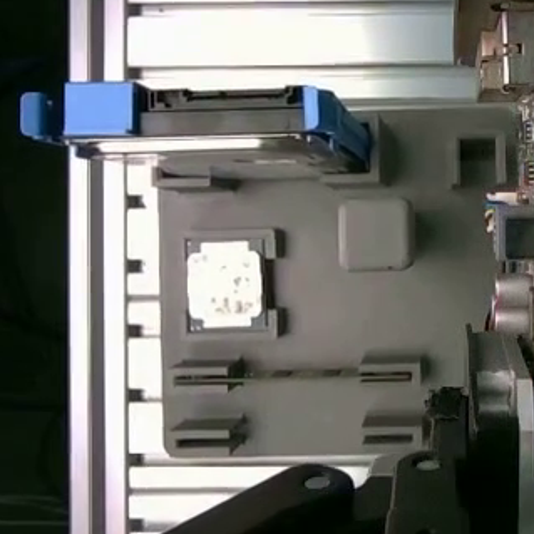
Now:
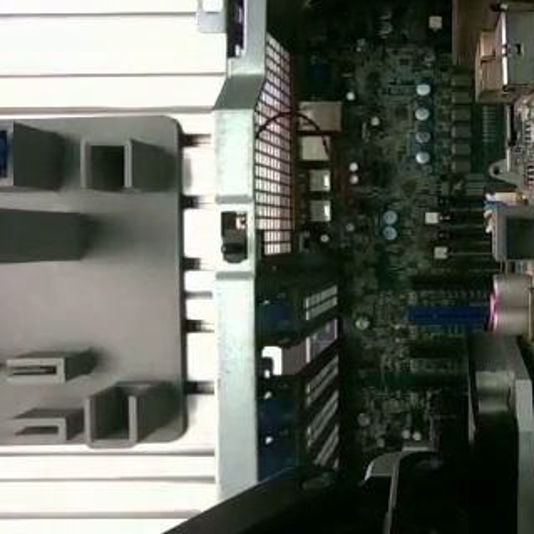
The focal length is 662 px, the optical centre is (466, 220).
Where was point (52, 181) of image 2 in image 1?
[388, 176]
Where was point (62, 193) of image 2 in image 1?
[394, 189]
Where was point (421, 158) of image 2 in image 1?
out of view
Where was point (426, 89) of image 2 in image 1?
out of view
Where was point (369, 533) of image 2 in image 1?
on the gripper
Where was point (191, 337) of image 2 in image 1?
hidden
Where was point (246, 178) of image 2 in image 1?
out of view
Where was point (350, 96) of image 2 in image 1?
out of view
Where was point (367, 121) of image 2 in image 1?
out of view
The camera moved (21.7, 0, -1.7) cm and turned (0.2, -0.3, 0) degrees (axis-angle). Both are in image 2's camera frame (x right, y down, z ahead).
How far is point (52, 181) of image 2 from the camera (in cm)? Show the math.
Same point in image 1: (388, 176)
Lens distortion: too large to triangulate
Depth by eye ~ 41.2 cm
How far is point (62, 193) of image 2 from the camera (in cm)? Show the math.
Same point in image 1: (394, 189)
Lens distortion: small
Corrected for the turn = (394, 189) rotated by (-0.2, 0.3, 0) degrees = (398, 191)
Shift in x = 398 - 62 = 336 px
Pixels from centre = 398 - 466 = -68 px
Depth = (focal length * move right - pixels from centre * move ahead) / shift = (662 * 21.7 - (-68) * (-1.7)) / 336 = (14365.4 - 115.6) / 336 = 14249.8 / 336 = 42.4 cm
